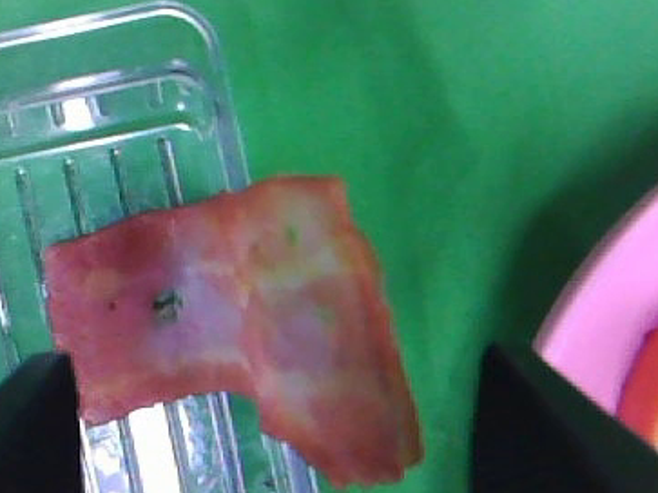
Taking the spot at (274, 222) as the reference, the spot at (374, 87) is farther away by 7.6 cm.
The distance between the lens and the spot at (533, 316) is 21.6 cm.
Measured from the camera, the spot at (356, 118) is 20.9 cm away.
The additional distance from the camera to the spot at (394, 309), beyond the spot at (341, 430), is 8.3 cm.
Along the camera's viewing axis, the spot at (582, 9) is 21.2 cm out.
The spot at (533, 316) lies at a distance from the spot at (394, 309) of about 3.3 cm.
The 3D distance between the spot at (582, 9) and the spot at (356, 118) comes to 5.9 cm.
The direct distance between the spot at (341, 430) and the spot at (274, 222) works out to 3.1 cm.
